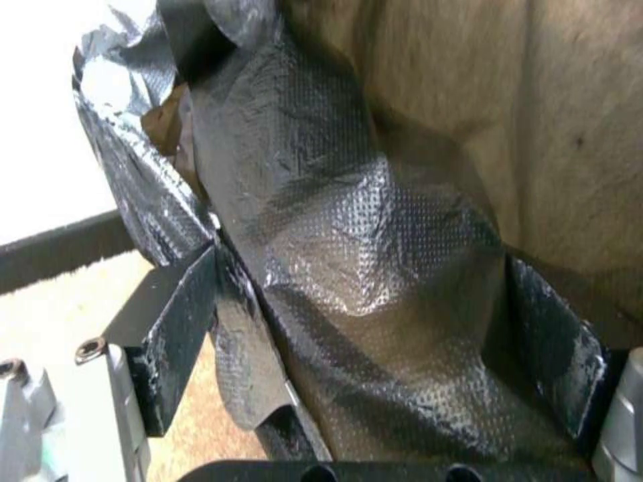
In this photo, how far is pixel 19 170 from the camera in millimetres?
320

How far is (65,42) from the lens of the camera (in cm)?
28.1

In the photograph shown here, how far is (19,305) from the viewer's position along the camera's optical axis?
14.31 inches

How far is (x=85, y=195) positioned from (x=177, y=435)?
229 millimetres

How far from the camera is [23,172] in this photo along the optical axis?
322 millimetres

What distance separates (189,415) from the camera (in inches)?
12.59

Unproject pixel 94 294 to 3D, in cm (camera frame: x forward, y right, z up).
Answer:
(37.6, -26.2, -4.4)

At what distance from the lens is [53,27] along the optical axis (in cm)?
27.0

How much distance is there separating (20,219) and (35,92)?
4.78 inches

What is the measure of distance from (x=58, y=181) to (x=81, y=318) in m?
0.12

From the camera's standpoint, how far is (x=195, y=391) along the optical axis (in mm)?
331

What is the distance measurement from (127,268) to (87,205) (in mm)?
70

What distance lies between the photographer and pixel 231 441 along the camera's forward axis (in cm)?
31.2

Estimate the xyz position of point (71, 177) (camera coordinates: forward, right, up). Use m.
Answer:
(0.349, -0.269, 0.054)

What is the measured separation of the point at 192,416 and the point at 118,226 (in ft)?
0.68

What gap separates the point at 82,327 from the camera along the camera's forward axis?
1.172 ft

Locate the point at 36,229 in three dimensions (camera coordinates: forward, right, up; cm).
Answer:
(36.3, -31.9, 1.3)
